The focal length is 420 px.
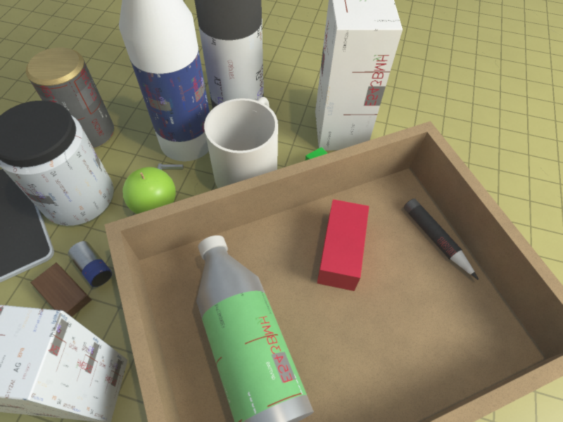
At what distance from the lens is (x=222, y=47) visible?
1.597 feet

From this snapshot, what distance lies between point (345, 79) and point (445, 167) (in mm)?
158

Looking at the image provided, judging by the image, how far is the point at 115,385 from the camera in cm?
40.9

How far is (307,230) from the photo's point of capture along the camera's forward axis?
0.517 meters

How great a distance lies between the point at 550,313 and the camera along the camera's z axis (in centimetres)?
41.6

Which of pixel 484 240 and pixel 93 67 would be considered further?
pixel 93 67

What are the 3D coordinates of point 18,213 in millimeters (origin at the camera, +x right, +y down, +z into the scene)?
(-325, 3, 516)

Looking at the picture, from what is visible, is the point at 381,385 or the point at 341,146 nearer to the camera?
the point at 381,385

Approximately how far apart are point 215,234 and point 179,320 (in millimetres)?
111

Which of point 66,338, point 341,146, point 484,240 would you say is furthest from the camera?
point 341,146

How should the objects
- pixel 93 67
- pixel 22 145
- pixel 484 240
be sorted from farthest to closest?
1. pixel 93 67
2. pixel 484 240
3. pixel 22 145

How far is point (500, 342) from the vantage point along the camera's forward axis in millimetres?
449

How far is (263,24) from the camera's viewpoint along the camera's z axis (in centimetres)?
73.7

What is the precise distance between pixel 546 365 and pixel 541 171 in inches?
12.14

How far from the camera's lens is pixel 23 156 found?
409 millimetres

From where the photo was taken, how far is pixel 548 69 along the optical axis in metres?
0.689

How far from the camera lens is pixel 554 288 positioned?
1.333 feet

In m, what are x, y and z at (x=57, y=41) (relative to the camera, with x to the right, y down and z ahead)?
(-0.378, -0.286, 0.703)

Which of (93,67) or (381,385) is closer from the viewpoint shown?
(381,385)

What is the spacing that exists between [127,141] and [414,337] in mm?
453

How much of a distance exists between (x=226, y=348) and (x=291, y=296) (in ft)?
0.375

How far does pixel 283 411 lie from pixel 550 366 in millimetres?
238

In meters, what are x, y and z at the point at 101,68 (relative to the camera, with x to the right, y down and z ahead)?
(-0.288, -0.229, 0.670)
